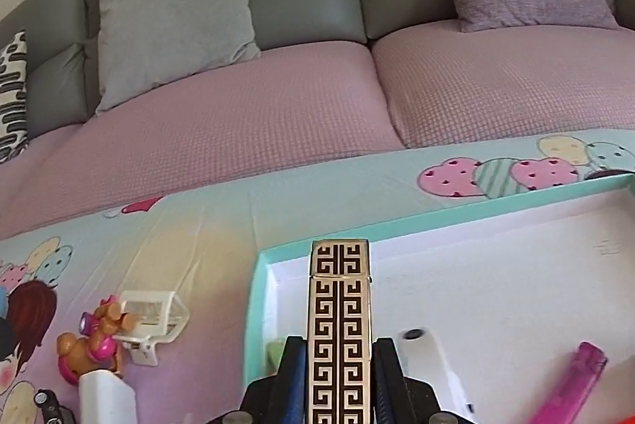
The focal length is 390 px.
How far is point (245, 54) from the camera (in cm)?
71.0
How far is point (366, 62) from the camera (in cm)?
70.5
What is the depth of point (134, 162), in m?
0.49
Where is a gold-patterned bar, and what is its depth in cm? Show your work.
Location: (340, 341)
Edge pixels: (308, 358), (370, 358)
Size in pixels = 370 - 308 = 62 px
Real size ≈ 1.8 cm
Depth = focal length * real size / size in pixels = 390 * 1.8 / 62 = 11.3 cm
